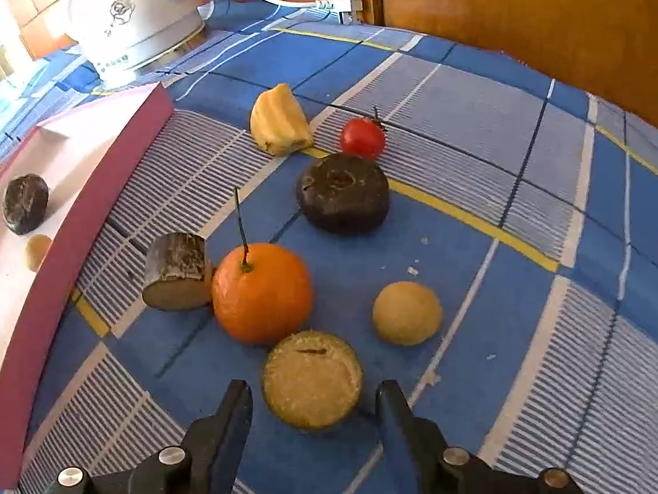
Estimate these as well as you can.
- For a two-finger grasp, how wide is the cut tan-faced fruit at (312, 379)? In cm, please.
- 3.4 cm
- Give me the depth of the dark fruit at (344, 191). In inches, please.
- 6.1 in
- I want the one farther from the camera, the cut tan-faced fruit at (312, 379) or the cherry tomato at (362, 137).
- The cherry tomato
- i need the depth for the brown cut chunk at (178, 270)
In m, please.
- 0.135 m
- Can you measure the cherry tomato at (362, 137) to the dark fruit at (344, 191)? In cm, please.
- 4.5 cm
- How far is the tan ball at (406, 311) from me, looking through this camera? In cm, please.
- 12.9 cm
